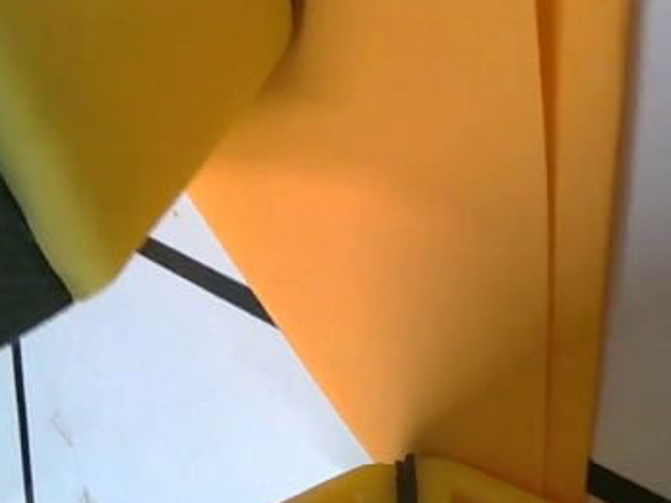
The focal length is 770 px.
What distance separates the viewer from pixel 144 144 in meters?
0.072

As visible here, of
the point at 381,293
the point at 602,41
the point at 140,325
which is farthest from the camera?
the point at 140,325

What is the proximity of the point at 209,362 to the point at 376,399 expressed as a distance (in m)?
0.034

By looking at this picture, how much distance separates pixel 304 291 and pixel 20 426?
104 millimetres

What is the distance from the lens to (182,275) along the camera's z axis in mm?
117

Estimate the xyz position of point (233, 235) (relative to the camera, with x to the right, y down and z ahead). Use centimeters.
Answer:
(-1.4, -0.2, 10.5)

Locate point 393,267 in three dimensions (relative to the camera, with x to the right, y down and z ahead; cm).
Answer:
(0.7, 0.2, 8.7)

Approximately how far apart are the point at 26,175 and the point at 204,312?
0.177 feet

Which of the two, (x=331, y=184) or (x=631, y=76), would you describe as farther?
(x=331, y=184)

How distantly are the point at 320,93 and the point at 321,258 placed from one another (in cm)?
2.0

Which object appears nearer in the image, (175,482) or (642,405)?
(642,405)

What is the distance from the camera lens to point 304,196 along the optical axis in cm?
9.3

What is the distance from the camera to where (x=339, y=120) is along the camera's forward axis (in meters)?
0.085

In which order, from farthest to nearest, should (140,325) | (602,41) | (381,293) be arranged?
(140,325) → (381,293) → (602,41)

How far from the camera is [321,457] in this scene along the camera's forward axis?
0.350 feet

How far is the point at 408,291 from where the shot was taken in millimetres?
86

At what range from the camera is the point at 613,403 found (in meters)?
0.074

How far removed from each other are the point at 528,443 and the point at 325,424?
0.105ft

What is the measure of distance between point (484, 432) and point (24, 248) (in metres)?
0.051

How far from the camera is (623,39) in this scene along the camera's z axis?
0.063 m

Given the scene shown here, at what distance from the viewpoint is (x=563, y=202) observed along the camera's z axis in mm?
71

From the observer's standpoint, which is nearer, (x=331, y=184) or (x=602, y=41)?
(x=602, y=41)

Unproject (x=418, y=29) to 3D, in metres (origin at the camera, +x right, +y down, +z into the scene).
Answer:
(0.008, -0.022, 0.075)
